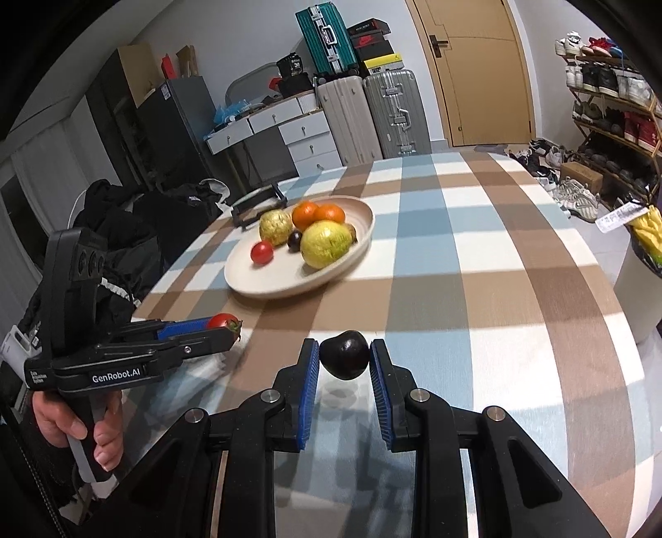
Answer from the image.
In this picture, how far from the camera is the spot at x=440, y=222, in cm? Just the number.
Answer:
30.3
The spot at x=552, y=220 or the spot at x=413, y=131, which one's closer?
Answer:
spot at x=552, y=220
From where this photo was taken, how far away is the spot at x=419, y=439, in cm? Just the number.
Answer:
6.4
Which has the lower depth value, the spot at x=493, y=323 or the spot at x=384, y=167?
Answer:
spot at x=493, y=323
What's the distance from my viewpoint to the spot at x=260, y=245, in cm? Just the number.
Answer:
33.1
